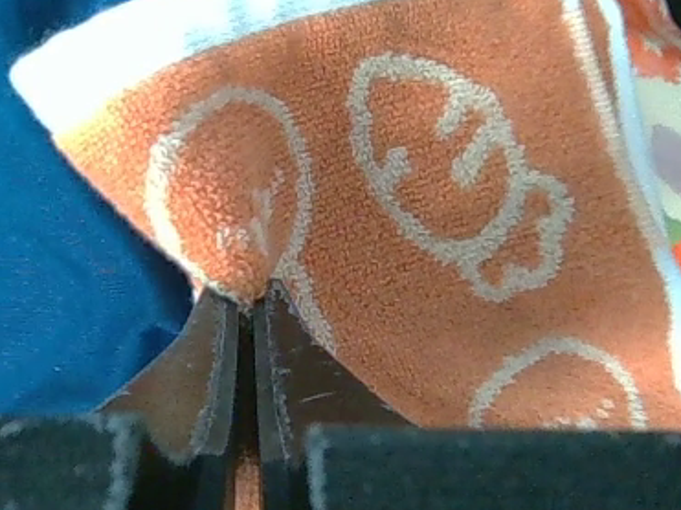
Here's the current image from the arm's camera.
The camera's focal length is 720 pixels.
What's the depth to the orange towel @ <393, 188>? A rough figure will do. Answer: 0.15 m.
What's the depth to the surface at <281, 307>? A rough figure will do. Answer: 0.12 m.
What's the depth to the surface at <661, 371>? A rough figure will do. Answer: 0.18 m.
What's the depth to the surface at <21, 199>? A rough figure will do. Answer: 0.16 m.
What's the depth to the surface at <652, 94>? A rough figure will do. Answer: 0.22 m.
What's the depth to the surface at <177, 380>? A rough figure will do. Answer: 0.09 m.
